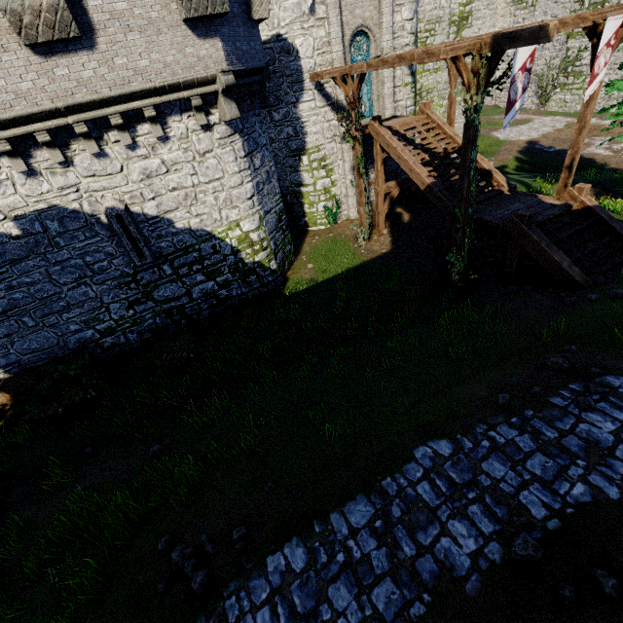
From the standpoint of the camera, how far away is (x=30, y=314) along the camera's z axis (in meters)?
11.1

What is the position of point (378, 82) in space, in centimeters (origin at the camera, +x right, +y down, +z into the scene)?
(357, -1227, 1667)

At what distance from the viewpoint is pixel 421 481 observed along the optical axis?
480 cm

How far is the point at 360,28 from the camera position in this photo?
49.7ft

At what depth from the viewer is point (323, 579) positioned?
4297mm

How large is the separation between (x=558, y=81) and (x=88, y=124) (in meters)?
39.2

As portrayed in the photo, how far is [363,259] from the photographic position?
52.2ft

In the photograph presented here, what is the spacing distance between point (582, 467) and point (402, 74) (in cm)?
2005

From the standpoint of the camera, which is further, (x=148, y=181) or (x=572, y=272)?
(x=148, y=181)

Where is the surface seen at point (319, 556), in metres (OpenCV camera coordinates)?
(0.12, 3.54, 4.50)

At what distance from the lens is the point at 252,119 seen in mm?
12406

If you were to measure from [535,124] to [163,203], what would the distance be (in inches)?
1222

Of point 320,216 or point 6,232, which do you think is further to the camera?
point 320,216

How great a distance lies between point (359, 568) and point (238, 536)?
80.2 inches

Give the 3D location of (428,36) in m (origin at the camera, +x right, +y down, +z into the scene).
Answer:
(7.64, -17.90, 20.28)

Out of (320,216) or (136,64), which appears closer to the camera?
(136,64)

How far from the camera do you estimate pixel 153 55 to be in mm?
9008

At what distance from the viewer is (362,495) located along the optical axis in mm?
4918

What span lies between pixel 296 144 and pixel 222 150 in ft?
22.8

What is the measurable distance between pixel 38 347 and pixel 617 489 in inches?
639

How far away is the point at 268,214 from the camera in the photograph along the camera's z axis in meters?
14.0

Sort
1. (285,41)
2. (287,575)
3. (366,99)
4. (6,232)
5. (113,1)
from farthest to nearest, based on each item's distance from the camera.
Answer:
(366,99)
(285,41)
(6,232)
(113,1)
(287,575)

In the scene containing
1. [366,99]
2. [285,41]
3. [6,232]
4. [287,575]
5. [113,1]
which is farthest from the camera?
[366,99]
